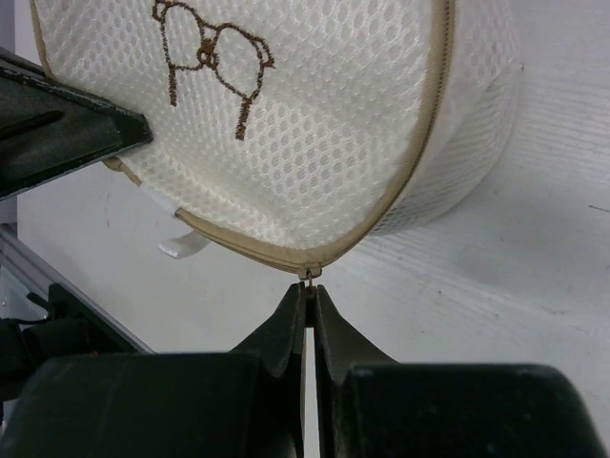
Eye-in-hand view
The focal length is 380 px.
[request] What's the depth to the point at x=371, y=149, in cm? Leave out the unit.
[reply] 11.7
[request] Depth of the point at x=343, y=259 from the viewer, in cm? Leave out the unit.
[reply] 26.8
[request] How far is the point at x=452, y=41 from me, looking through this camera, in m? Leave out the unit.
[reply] 0.098
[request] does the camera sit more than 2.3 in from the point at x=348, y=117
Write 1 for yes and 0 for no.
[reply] 1
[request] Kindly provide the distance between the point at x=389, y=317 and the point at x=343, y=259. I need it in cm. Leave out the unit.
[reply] 5.1
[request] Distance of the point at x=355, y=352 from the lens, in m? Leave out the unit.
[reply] 0.080
